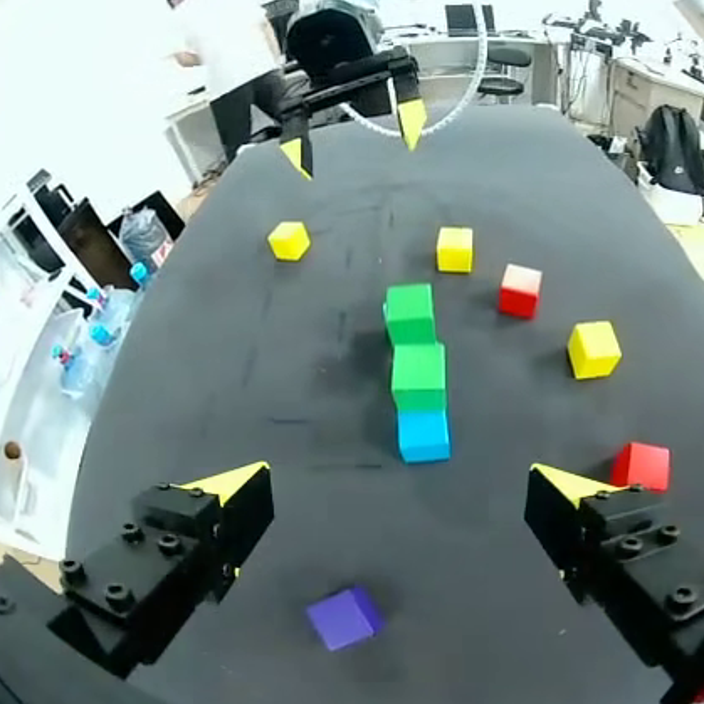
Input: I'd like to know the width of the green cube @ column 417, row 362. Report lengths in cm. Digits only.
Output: 2.9
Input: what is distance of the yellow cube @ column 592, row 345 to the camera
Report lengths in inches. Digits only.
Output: 8.7
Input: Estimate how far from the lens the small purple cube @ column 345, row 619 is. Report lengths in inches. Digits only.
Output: 5.8
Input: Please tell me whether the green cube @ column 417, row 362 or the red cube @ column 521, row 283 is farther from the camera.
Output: red cube
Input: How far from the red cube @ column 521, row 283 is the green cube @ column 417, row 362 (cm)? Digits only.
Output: 12.0
